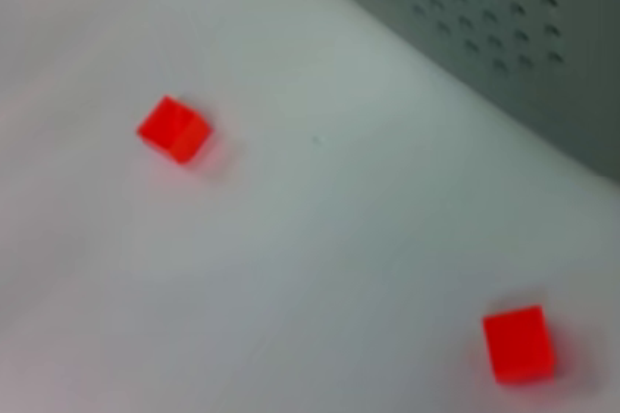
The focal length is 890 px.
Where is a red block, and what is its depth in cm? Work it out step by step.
Location: (519, 343)
Edges: (512, 309), (527, 384)
Span in pixels = √((527 - 512)² + (384 - 309)²) = 76 px
Actual span ≈ 2.0 cm
Distance from the camera = focal length · actual span / span in pixels = 890 · 2.0 / 76 = 23.4 cm
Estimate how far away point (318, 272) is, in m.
0.263
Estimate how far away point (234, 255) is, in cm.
27.1
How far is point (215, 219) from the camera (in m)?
0.278
